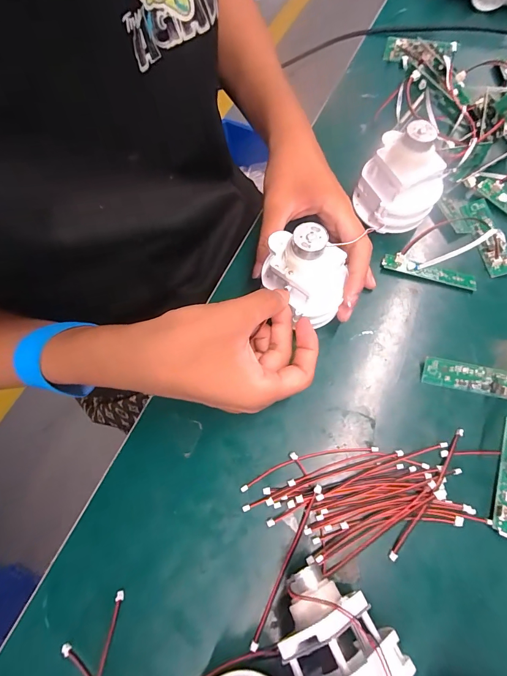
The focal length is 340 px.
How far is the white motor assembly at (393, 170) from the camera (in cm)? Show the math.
Edge pixels: (409, 122), (408, 231)
Physical size: about 9.6 cm
Size in the image = sqrt((409 - 408)^2 + (231 - 122)^2) = 109 px
Depth = focal length * physical size / size in the image = 340 * 9.6 / 109 = 29.9 cm
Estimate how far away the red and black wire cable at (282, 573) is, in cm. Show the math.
Edge pixels: (314, 493), (251, 651)
Physical size: about 11.5 cm
Size in the image = sqrt((314 - 251)^2 + (651 - 493)^2) = 170 px
Depth = focal length * physical size / size in the image = 340 * 11.5 / 170 = 23.0 cm
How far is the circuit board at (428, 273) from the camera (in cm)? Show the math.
Edge pixels: (381, 259), (476, 284)
Physical size: about 9.0 cm
Size in the image = sqrt((476 - 381)^2 + (284 - 259)^2) = 98 px
Depth = focal length * physical size / size in the image = 340 * 9.0 / 98 = 31.2 cm
